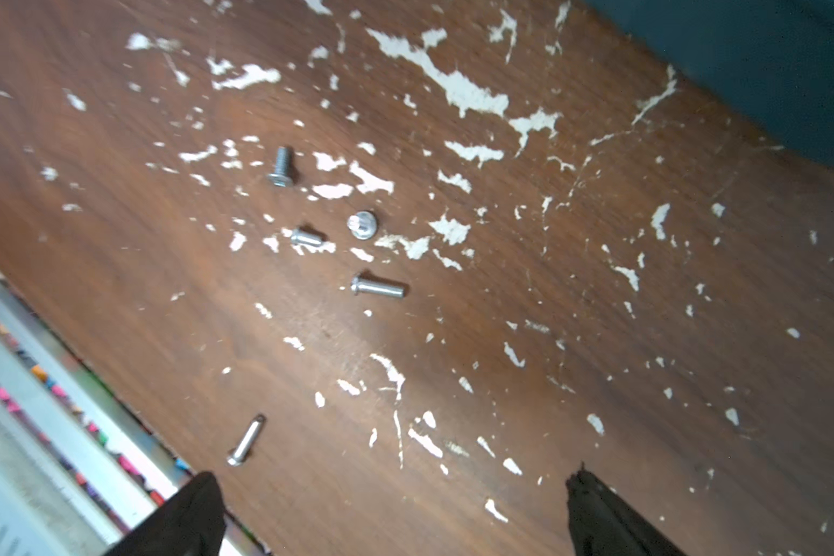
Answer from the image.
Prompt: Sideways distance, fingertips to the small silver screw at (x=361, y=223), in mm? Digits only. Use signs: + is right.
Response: -14

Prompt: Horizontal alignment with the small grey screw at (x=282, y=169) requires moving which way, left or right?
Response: left

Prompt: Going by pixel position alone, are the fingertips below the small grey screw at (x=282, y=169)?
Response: yep

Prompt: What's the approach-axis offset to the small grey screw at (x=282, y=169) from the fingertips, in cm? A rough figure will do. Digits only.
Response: 11

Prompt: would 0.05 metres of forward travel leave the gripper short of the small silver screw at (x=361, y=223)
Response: yep

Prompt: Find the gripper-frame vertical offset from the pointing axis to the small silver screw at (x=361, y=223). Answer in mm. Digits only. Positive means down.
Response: -41

